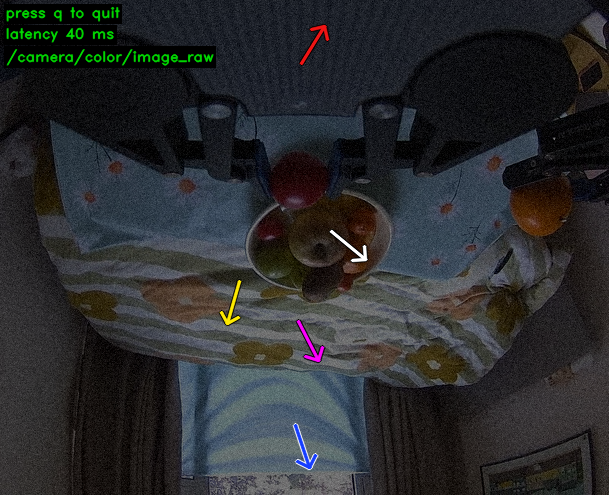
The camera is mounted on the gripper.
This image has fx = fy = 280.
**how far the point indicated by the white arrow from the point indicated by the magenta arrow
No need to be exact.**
Around 942 mm, point to point.

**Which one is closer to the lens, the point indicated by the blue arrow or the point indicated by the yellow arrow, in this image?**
The point indicated by the yellow arrow, by the look of it.

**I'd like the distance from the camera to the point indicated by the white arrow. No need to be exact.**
It's 379 mm away.

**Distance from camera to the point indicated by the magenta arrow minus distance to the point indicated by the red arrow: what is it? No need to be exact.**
By about 1173 mm.

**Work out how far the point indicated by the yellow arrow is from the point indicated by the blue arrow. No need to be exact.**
About 1043 mm apart.

